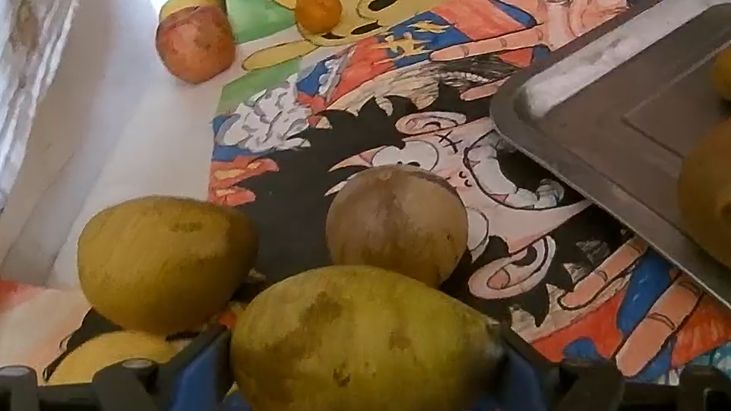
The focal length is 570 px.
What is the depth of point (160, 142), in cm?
36.8
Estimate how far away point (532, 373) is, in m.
0.112
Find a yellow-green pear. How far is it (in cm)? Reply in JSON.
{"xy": [361, 358], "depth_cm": 12.3}
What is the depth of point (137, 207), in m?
0.203
